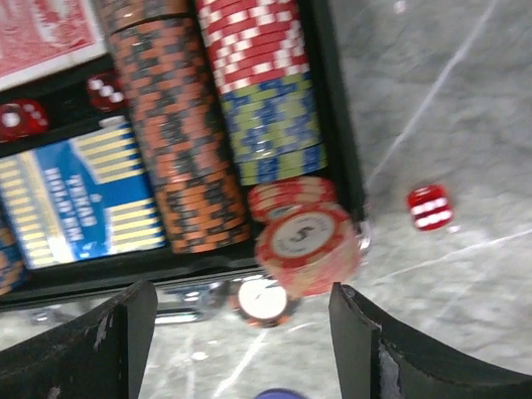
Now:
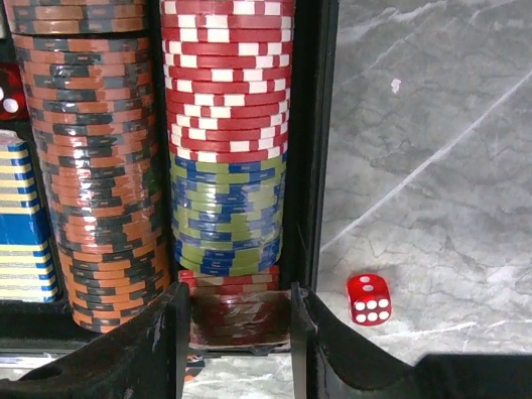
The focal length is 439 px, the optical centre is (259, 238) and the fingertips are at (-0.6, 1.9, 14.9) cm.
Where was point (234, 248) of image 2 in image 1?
[277, 154]
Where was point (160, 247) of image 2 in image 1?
[230, 177]
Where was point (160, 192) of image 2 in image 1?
[222, 133]
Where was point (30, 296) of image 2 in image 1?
[147, 244]
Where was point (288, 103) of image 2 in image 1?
[298, 35]
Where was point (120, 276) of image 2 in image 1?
[200, 199]
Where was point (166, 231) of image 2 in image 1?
[231, 162]
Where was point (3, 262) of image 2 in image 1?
[126, 218]
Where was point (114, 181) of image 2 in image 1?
[182, 122]
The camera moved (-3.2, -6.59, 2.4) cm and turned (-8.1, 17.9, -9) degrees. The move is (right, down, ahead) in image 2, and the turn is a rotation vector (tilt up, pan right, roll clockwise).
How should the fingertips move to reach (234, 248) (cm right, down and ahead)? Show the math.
In image 1: (277, 154)
Lens distortion: small
Without the rotation = (277, 154) rotated by (8.1, -17.9, 9) degrees = (155, 76)
Parallax in y = 76 - 248 = -172 px
Pixels from centre = 76 - 238 = -162 px
Depth = (focal length * move down - pixels from centre * move ahead) / parallax = (439 * (-6.59) - (-162) * 2.4) / (-172) = (-2893.01 - (-388.8)) / (-172) = -2504.21 / (-172) = 14.6 cm
Right of the camera = (x - centre x) * depth / focal length = (234 - 259) * 14.6 / 439 = -0.8 cm
Down from the camera = (y - centre y) * depth / focal length = (248 - 238) * 14.6 / 439 = 0.3 cm
From the fingertips = (right, down, depth) - fingertips = (-0.8, 0.3, 14.6) - (-0.6, 1.9, 14.9) = (-0.2, -1.6, -0.3) cm
Would closing now pinch that exact spot? maybe
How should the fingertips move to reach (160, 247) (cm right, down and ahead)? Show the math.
In image 1: (230, 177)
Lens distortion: small
Without the rotation = (230, 177) rotated by (8.1, -17.9, 9) degrees = (98, 89)
Parallax in y = 89 - 247 = -158 px
Pixels from centre = 89 - 238 = -149 px
Depth = (focal length * move down - pixels from centre * move ahead) / parallax = (439 * (-6.59) - (-149) * 2.4) / (-158) = (-2893.01 - (-357.6)) / (-158) = -2535.41 / (-158) = 16.0 cm
Right of the camera = (x - centre x) * depth / focal length = (160 - 259) * 16.0 / 439 = -3.6 cm
Down from the camera = (y - centre y) * depth / focal length = (247 - 238) * 16.0 / 439 = 0.3 cm
From the fingertips = (right, down, depth) - fingertips = (-3.6, 0.3, 16.0) - (-0.6, 1.9, 14.9) = (-3.0, -1.6, 1.1) cm
Would closing now pinch that exact spot? no
